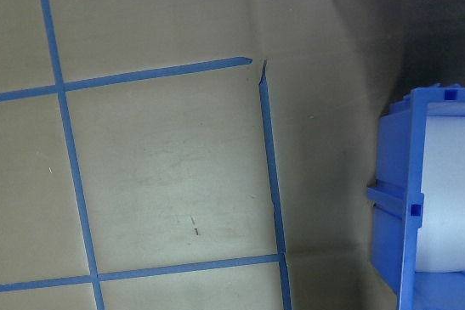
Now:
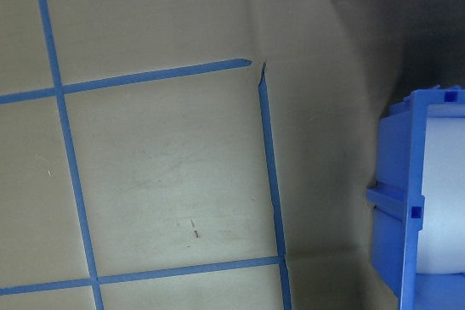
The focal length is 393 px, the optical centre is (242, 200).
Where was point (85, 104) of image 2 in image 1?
[89, 100]
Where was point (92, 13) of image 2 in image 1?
[85, 15]
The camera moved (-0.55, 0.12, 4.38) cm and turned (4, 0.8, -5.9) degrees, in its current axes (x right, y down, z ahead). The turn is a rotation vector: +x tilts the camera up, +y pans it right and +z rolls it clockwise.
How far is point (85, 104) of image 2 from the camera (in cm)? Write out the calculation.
Match in image 1: (89, 100)
Lens distortion: small
Without the rotation = (89, 100) rotated by (-4, -0.8, 5.9) degrees = (95, 113)
Shift in x = 95 - 85 = 10 px
Pixels from centre = 95 - 242 = -147 px
Depth = (focal length * move right - pixels from centre * move ahead) / shift = (393 * (-0.55) - (-147) * 4.38) / 10 = (-216.15 - (-643.86)) / 10 = 427.71 / 10 = 42.8 cm
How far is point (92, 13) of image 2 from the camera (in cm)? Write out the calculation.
Match in image 1: (85, 15)
Lens distortion: small
Without the rotation = (85, 15) rotated by (-4, -0.8, 5.9) degrees = (102, 32)
Shift in y = 32 - 13 = 19 px
Pixels from centre = 32 - 200 = -168 px
Depth = (focal length * move down - pixels from centre * move ahead) / shift = (393 * 0.12 - (-168) * 4.38) / 19 = (47.16 - (-735.84)) / 19 = 783 / 19 = 41.2 cm
